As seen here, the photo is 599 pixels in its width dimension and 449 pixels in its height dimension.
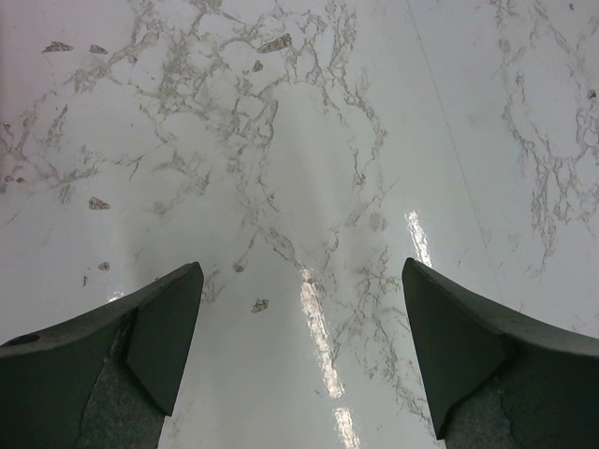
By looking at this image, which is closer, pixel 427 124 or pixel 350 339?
pixel 350 339

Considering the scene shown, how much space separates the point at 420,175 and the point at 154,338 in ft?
0.682

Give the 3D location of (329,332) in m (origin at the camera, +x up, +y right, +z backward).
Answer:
(-0.064, 0.015, -0.221)

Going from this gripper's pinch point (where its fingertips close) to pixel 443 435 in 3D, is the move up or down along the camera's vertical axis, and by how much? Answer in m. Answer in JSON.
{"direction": "down", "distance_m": 0.043}

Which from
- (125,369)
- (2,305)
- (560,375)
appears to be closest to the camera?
(560,375)

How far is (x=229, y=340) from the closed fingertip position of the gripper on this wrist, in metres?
0.082

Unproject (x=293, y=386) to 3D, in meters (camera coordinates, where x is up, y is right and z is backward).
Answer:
(-0.093, -0.007, -0.211)

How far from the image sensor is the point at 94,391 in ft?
0.244

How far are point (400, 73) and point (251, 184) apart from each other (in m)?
0.139

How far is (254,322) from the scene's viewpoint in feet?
0.688

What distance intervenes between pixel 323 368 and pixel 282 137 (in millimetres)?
143

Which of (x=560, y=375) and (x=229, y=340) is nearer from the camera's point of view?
(x=560, y=375)

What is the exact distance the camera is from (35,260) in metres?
0.184

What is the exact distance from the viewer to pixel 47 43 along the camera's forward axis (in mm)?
200

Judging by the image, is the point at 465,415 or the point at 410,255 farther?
the point at 410,255

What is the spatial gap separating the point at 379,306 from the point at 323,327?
40mm

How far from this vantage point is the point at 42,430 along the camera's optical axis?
6.4 centimetres

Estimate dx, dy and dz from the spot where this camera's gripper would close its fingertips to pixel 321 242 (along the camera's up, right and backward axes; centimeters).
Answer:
(0.8, 1.2, -7.9)

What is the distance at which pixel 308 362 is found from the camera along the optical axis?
0.215m

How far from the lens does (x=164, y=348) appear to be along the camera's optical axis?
4.33 inches

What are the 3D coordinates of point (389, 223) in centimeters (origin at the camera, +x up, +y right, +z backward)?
(0.2, 5.6, -24.4)

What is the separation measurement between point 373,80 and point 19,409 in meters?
0.256

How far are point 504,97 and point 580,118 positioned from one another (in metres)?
0.082

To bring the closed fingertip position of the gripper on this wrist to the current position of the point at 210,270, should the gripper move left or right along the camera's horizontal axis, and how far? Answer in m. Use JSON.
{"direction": "left", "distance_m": 0.052}

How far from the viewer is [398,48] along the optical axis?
0.267 meters

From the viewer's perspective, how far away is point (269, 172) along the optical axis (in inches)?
8.88

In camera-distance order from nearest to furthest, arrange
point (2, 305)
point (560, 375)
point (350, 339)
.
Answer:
point (560, 375) < point (2, 305) < point (350, 339)
